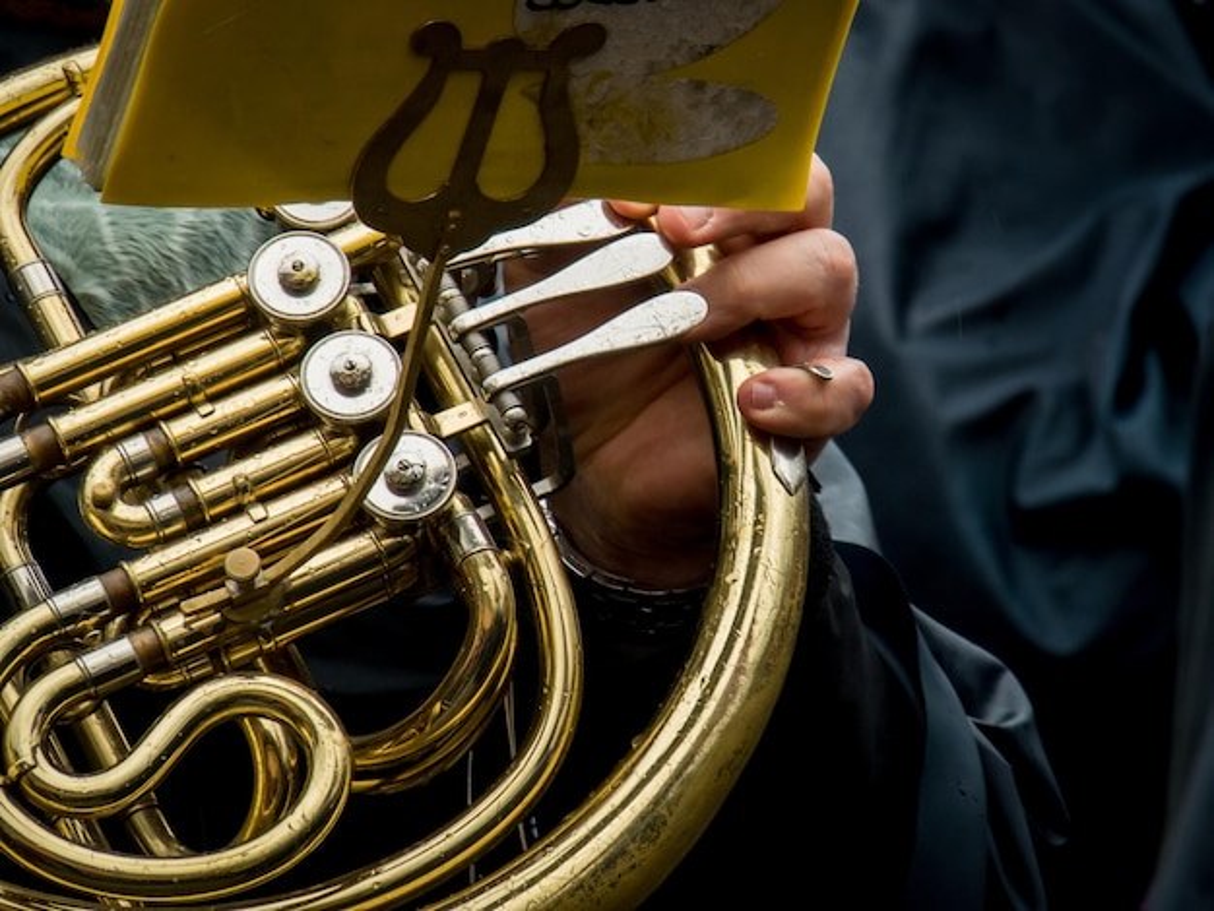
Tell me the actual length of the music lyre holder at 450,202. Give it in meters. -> I'd put the music lyre holder at 450,202 at 0.170 m.
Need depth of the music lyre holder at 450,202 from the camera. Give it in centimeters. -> I'd say 87.1 cm.
